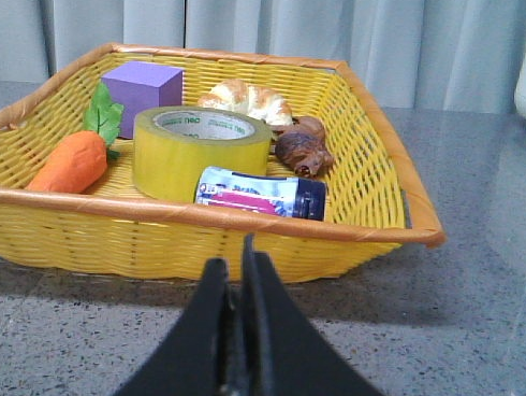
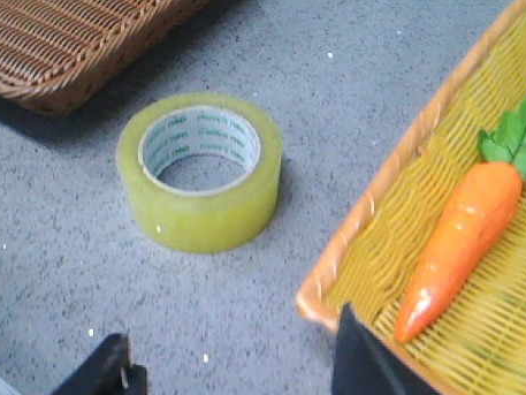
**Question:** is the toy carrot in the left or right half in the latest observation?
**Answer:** right

